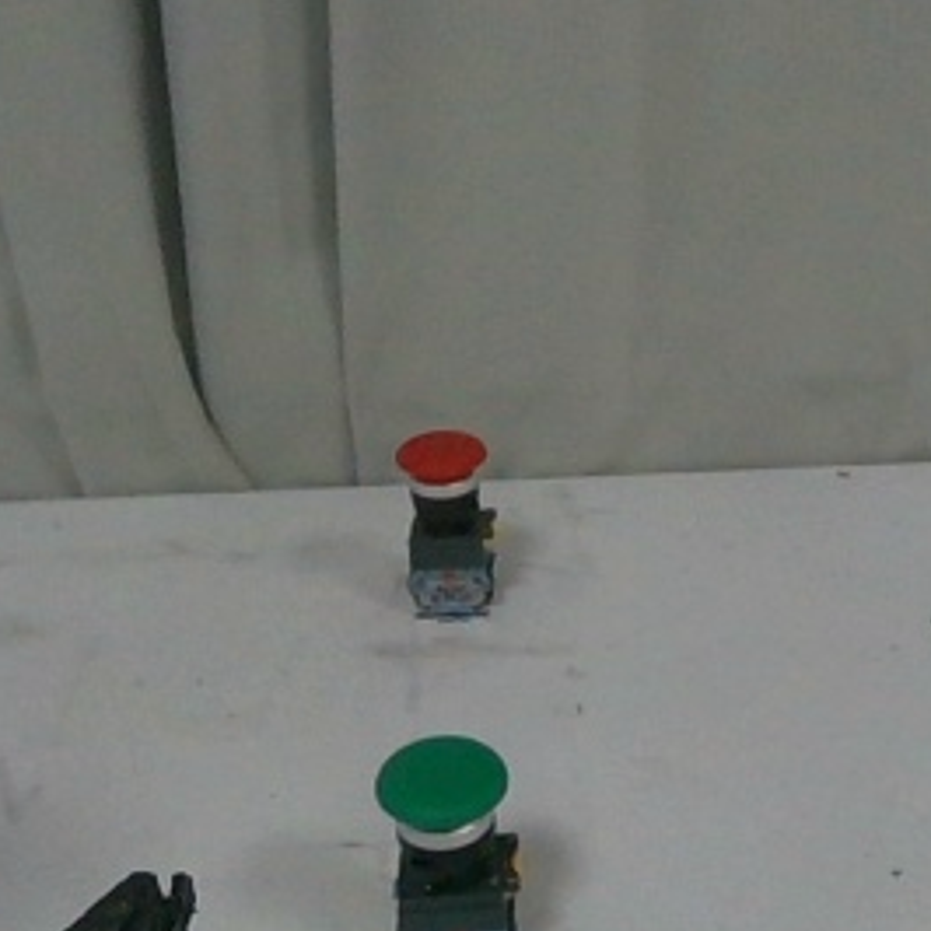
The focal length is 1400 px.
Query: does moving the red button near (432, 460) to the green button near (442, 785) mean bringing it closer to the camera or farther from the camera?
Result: closer
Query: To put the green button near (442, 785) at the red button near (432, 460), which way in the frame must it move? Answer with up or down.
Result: up
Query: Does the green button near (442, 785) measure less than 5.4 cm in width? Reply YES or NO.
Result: YES
